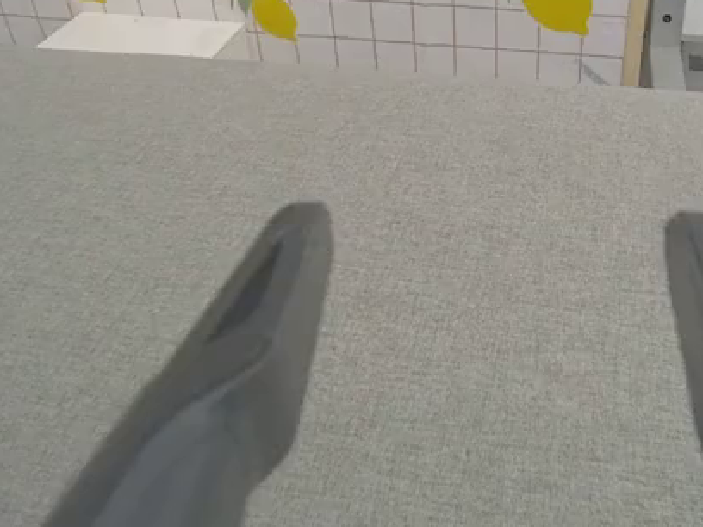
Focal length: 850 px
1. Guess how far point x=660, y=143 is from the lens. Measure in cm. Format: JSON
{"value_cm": 38}
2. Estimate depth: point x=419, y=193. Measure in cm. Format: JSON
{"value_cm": 36}
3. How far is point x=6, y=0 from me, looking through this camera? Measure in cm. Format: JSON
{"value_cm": 111}
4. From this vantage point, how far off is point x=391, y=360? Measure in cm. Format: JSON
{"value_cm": 29}
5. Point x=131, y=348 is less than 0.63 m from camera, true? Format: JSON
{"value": true}
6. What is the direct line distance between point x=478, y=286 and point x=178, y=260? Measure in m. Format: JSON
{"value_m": 0.11}
